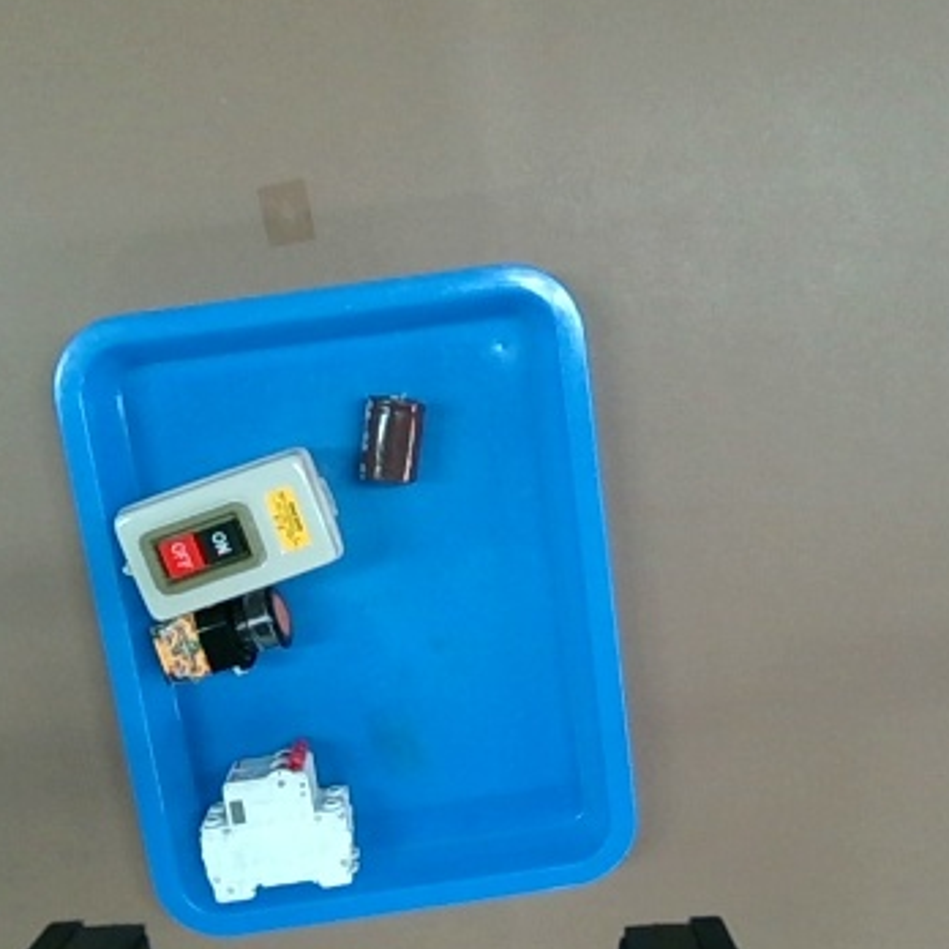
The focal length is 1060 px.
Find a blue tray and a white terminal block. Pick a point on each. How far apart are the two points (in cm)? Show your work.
Blue tray: pixel (448, 677), depth ≈ 58.5 cm
White terminal block: pixel (276, 827), depth ≈ 55.7 cm
Difference in the image plane ≈ 11.8 cm
Depth difference = 58.5 − 55.7 = 2.8 cm
Total distance = √(difference in the image plane² + depth difference²) = √(11.8² + 2.8²) = 12.1 cm
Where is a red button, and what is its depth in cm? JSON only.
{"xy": [181, 554], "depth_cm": 51.0}
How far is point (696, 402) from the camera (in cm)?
56.2
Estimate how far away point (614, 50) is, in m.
0.53
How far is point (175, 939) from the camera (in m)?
0.61
